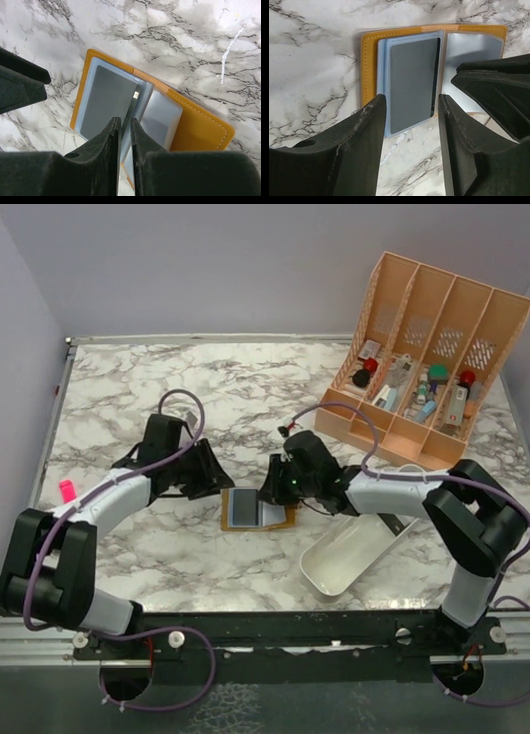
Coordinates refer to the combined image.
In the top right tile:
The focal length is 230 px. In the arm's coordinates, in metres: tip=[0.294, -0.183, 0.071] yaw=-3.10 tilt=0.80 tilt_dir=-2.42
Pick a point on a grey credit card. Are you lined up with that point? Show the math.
Grey credit card: at (409, 80)
Where the gripper would land if it went straight down: (375, 74)
Offset right in the image ≈ 0.031 m
Offset up in the image ≈ -0.015 m
Image right, in the arm's axes = (cos(yaw), sin(yaw)) = (cos(-3.10), sin(-3.10)) = (-0.999, -0.042)
Image up, in the arm's axes = (-sin(yaw), cos(yaw)) = (0.042, -0.999)
Move = offset right · image right + offset up · image up = 0.031 · (-0.999, -0.042) + (-0.015) · (0.042, -0.999) = (-0.032, 0.014) m
New position = tip + move = (0.294, -0.183) + (-0.032, 0.014) = (0.262, -0.169) m
Distance to move = √((-0.032)² + 0.014²) = 0.035 m
Lined up (within 0.02 m)? 0.035 ≥ 0.02, so no
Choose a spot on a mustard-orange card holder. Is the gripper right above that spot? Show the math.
Mustard-orange card holder: at (367, 67)
Where the gripper would land if it went straight down: (375, 74)
Offset right in the image ≈ -0.006 m
Offset up in the image ≈ 0.006 m
Image right, in the arm's axes = (cos(yaw), sin(yaw)) = (cos(-3.10), sin(-3.10)) = (-0.999, -0.042)
Image up, in the arm's axes = (-sin(yaw), cos(yaw)) = (0.042, -0.999)
Move = offset right · image right + offset up · image up = -0.006 · (-0.999, -0.042) + 0.006 · (0.042, -0.999) = (0.006, -0.006) m
New position = tip + move = (0.294, -0.183) + (0.006, -0.006) = (0.300, -0.189) m
Distance to move = √(0.006² + (-0.006)²) = 0.008 m
Lined up (within 0.02 m)? 0.008 < 0.02, so yes
